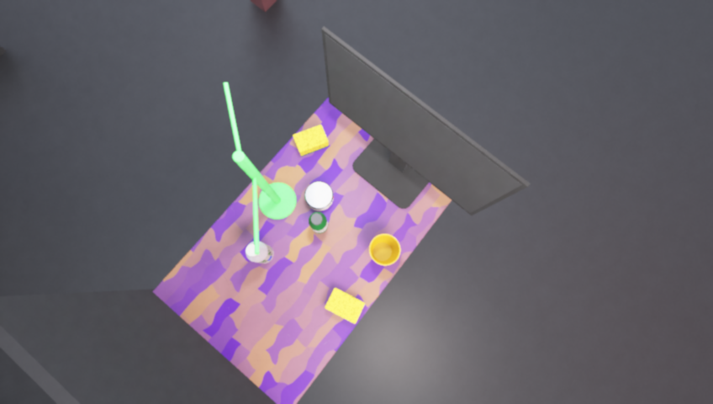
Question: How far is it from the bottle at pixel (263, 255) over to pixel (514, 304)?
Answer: 61.3 in

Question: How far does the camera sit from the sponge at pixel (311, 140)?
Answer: 43.1 in

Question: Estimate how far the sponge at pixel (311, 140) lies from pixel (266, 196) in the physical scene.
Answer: 8.6 in

